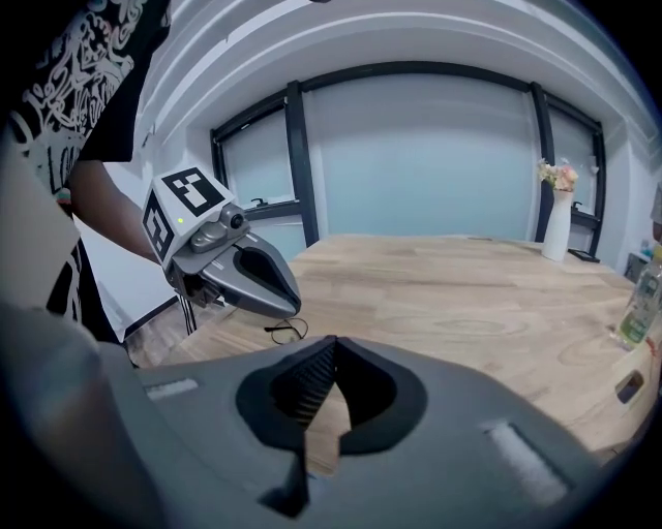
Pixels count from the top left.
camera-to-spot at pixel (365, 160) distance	89 cm
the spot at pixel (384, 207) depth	97 cm
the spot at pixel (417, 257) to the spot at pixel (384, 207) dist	66 cm
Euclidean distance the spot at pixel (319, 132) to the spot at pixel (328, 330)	119 cm
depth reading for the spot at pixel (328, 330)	21 cm
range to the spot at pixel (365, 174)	92 cm
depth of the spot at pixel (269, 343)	19 cm
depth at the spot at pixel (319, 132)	89 cm
